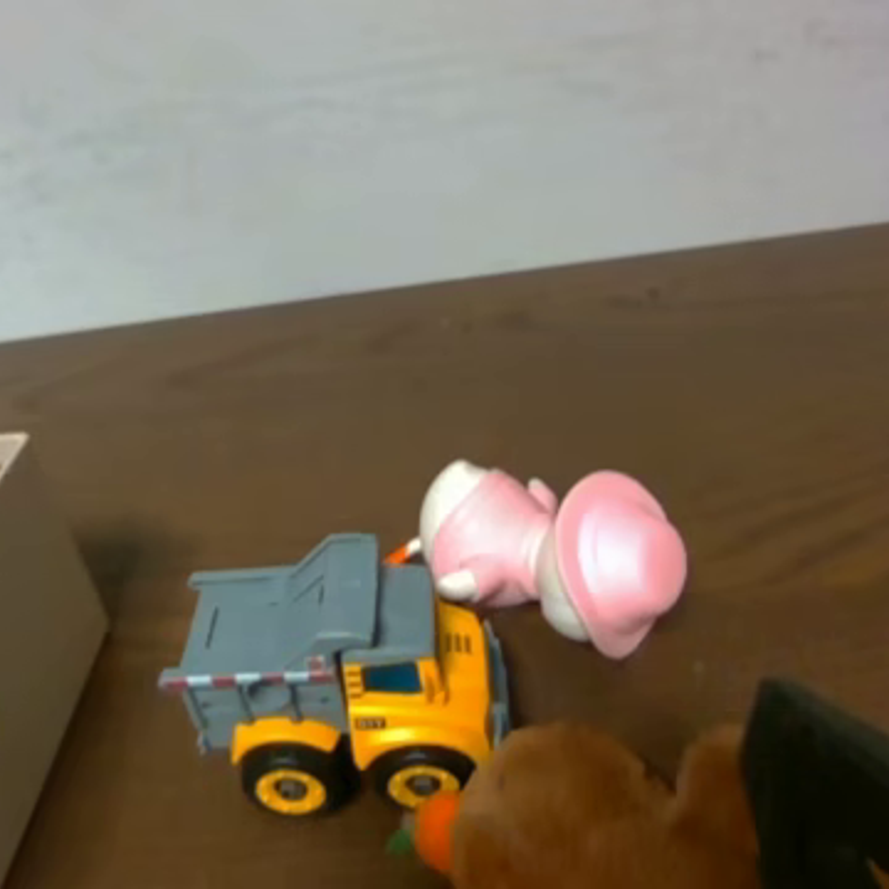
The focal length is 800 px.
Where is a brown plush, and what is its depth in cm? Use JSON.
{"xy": [571, 823], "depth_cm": 17.8}
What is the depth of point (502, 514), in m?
0.310
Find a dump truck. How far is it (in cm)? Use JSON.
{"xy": [342, 677], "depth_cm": 23.3}
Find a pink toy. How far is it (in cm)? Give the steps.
Position in the image: (584, 554)
Edge pixels: (425, 496), (680, 589)
Size in pixels = sqrt((680 - 425)^2 + (589 - 496)^2) = 271 px
True size ≈ 10.1 cm
Distance = focal length * true size / size in pixels = 800 * 10.1 / 271 = 29.8 cm
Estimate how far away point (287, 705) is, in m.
0.240
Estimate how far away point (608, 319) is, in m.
0.520
